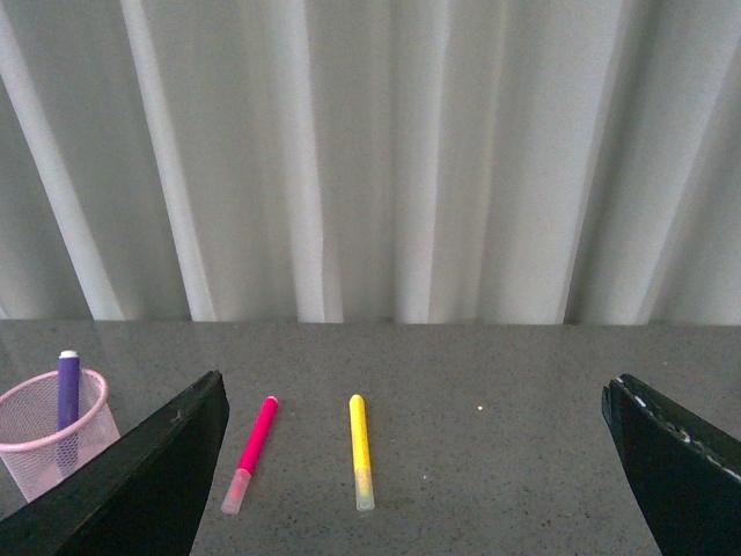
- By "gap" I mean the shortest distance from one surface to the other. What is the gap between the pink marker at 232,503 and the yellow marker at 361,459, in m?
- Around 0.076 m.
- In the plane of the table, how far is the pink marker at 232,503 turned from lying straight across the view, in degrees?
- Around 84 degrees.
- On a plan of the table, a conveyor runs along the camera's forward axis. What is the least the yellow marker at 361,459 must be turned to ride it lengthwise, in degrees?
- Around 5 degrees.
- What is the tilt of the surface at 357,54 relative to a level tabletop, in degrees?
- Around 86 degrees.
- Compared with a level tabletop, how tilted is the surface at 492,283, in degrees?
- Around 85 degrees.
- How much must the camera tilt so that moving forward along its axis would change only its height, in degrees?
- Around 63 degrees.
